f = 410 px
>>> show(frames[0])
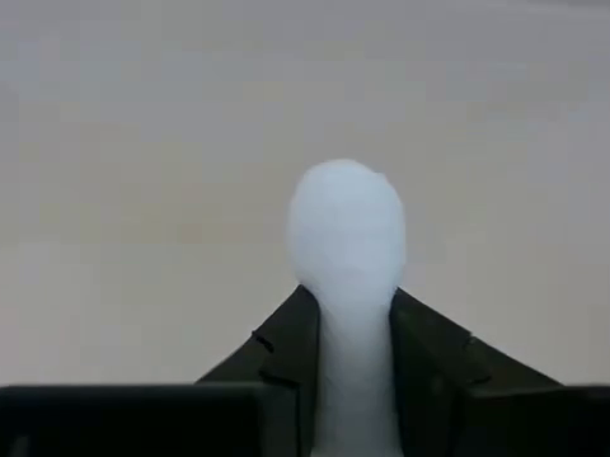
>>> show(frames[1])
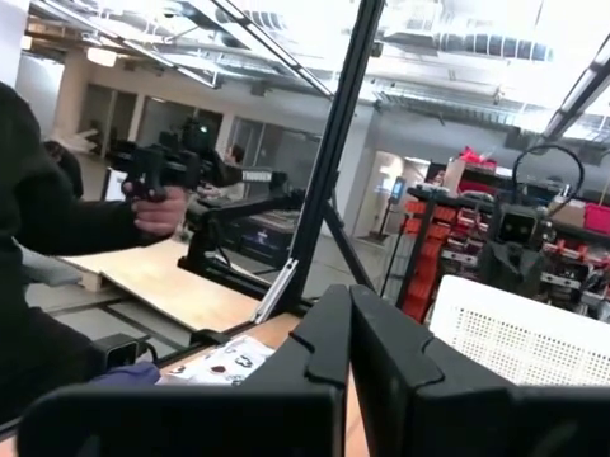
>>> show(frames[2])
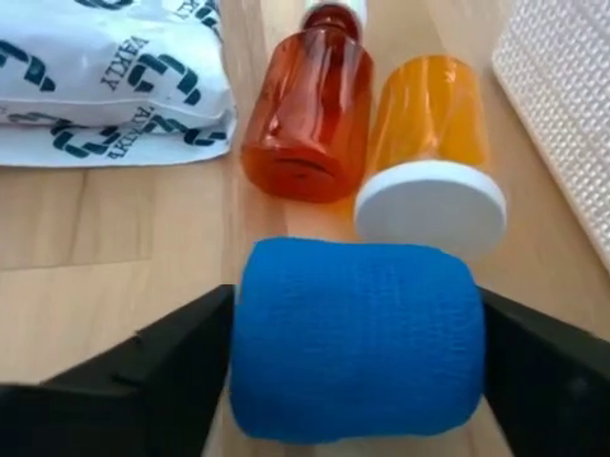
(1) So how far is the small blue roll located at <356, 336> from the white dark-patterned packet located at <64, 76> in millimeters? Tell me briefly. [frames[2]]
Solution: Best guess: 122mm.
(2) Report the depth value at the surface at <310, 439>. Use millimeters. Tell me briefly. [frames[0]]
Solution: Roughly 79mm.
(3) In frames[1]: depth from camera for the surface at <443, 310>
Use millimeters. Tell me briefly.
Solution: Approximately 371mm.
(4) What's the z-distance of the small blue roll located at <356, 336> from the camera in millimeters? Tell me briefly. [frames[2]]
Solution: Maybe 80mm.
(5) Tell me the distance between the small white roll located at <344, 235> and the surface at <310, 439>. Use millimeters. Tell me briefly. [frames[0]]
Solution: Looks like 44mm.
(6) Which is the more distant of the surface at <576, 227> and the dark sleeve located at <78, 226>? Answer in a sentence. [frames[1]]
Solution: I think the surface at <576, 227>.
